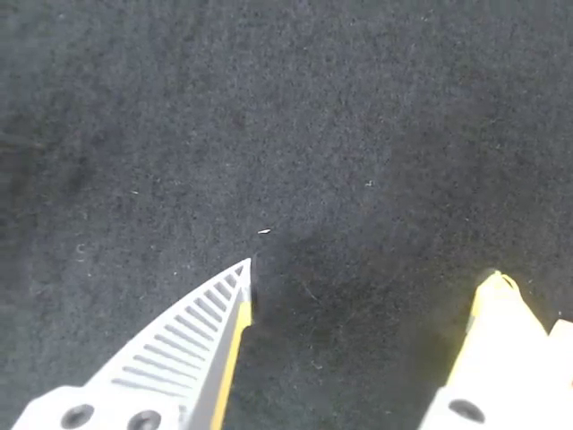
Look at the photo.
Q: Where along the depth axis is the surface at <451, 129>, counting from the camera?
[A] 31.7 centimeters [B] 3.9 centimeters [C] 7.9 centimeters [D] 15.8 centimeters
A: D
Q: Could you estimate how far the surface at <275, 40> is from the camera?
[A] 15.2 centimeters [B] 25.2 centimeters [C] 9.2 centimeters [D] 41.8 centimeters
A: A
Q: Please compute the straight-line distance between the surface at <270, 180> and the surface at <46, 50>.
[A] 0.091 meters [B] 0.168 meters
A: A
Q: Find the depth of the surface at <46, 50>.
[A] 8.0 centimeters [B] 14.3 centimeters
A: B
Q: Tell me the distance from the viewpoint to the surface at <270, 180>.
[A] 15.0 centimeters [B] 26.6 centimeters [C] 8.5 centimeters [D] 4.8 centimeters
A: A
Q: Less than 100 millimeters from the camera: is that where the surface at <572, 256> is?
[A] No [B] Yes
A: A
